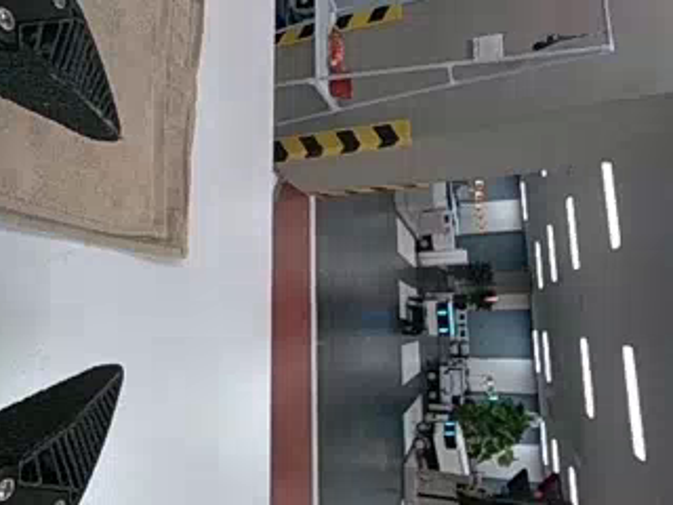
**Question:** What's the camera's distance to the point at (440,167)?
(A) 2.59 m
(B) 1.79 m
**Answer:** (A) 2.59 m

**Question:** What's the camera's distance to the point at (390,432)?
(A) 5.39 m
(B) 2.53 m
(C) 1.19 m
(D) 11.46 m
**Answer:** (A) 5.39 m

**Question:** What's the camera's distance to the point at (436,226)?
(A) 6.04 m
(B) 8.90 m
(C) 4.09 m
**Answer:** (B) 8.90 m

